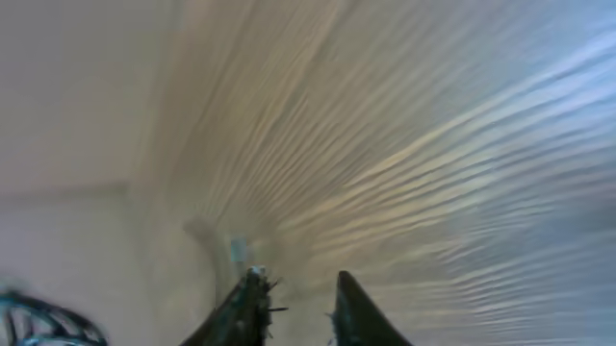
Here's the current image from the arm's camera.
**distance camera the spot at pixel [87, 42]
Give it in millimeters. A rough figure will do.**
477mm

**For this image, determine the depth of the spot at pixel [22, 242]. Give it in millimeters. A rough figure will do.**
826mm

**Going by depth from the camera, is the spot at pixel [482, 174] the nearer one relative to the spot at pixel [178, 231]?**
yep

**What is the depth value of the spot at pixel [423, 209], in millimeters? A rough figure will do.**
212mm

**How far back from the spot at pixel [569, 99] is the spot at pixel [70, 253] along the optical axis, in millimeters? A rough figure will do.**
728mm

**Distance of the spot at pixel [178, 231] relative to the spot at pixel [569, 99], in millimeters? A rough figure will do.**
635mm

